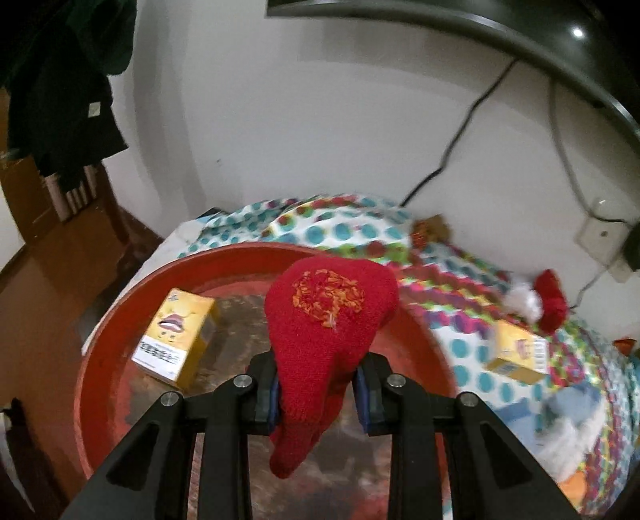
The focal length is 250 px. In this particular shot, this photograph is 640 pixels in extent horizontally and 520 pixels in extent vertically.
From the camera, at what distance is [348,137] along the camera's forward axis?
0.349 metres

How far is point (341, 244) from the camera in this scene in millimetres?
303

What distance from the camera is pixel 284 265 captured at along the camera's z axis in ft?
0.869

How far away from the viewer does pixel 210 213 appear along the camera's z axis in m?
0.613

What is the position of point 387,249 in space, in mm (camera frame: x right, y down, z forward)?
(87, -27, 302)

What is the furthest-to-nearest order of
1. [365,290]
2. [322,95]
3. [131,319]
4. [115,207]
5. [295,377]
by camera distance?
[115,207] → [322,95] → [131,319] → [365,290] → [295,377]

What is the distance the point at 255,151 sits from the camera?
0.460 metres

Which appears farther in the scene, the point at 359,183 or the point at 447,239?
the point at 359,183

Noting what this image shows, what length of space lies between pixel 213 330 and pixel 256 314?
0.151ft

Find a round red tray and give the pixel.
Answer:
(100,360)

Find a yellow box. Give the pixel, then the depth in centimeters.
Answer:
(175, 338), 17.6 centimeters

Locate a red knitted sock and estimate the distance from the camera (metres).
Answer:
(328, 320), 0.092 metres

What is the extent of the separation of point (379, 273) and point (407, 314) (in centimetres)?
11.7

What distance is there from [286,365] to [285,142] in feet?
1.420

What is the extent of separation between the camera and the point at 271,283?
0.878ft

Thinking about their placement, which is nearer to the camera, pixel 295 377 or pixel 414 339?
pixel 295 377

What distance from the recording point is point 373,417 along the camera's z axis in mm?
65

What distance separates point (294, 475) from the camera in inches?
5.41

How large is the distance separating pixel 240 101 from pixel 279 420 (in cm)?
53.0

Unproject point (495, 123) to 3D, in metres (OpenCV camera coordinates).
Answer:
(0.232, -0.195, 0.216)
